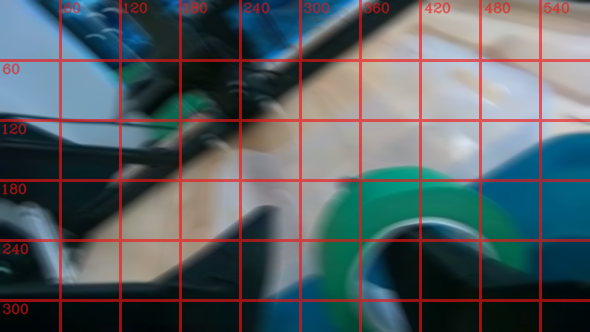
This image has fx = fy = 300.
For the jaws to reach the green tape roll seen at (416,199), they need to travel 2.1 centimeters right, 1.9 centimeters up and 2.3 centimeters back.
